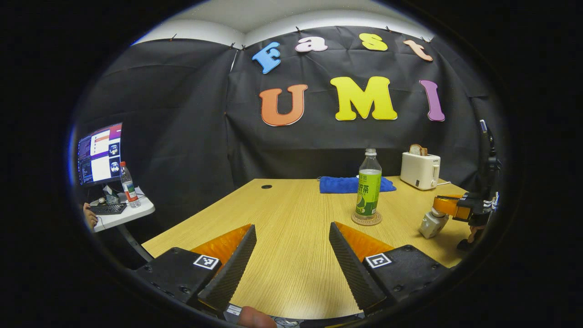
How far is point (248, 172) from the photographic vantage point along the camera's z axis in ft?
2.871

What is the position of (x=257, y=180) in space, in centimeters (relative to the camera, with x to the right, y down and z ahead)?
(-19.0, 9.3, 79.5)

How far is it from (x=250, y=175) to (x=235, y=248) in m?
0.812

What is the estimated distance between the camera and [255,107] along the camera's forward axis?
31.51 inches

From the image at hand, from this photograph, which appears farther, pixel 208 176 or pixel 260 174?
pixel 260 174

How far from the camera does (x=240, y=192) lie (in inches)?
23.85

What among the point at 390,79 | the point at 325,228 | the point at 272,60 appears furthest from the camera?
the point at 272,60

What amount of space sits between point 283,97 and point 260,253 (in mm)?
824

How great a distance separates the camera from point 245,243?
105mm

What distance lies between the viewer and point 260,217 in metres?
0.385

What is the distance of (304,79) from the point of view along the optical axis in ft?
2.285

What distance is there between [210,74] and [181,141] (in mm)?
554

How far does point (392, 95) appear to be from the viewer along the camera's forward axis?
0.533 meters

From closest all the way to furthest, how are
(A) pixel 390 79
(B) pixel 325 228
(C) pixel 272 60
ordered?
(B) pixel 325 228, (A) pixel 390 79, (C) pixel 272 60

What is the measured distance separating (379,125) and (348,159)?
10.23 inches

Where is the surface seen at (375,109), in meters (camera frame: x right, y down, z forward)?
(0.428, -0.329, 0.588)

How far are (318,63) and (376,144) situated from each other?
0.631 m

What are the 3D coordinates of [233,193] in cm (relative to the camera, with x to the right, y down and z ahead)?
(-25.5, 13.7, 59.1)

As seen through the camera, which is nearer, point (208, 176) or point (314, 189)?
point (314, 189)

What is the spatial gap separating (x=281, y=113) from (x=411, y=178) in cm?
76.1

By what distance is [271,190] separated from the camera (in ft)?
2.051

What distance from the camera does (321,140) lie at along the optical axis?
2.313ft

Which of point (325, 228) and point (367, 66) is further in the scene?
point (367, 66)
